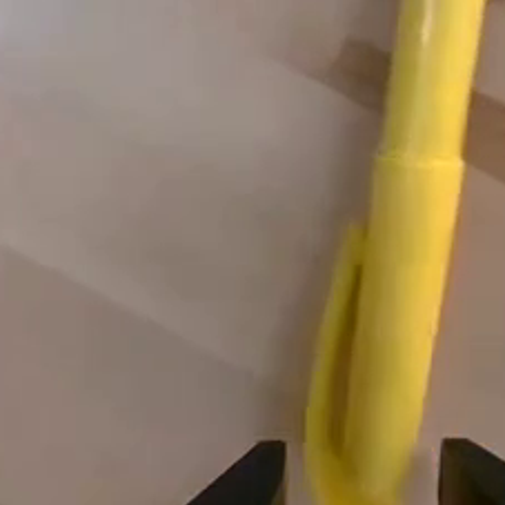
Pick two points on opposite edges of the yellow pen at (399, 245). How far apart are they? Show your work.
True size ≈ 1.6 cm
Edge pixels: (344, 235), (453, 255)
Apparent size = √((453 - 344)² + (255 - 235)²) = 111 px
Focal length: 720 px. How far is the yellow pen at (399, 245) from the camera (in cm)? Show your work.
Depth = focal length × true size / apparent size = 720 × 1.6 / 111 = 10.4 cm
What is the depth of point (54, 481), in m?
0.129
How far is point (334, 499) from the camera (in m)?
0.113
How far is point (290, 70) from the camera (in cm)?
9.6
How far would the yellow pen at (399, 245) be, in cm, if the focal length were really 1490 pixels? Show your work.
Depth = focal length × true size / apparent size = 1490 × 1.6 / 111 = 21.5 cm
